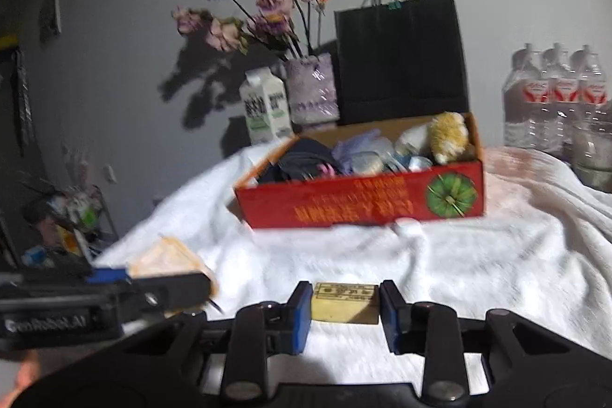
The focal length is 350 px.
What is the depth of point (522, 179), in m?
0.422
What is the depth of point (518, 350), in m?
0.066
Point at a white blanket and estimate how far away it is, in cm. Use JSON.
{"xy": [508, 267], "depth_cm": 29.2}
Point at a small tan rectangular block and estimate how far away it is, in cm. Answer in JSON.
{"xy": [344, 302], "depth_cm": 12.8}
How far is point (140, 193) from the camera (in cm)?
138.0
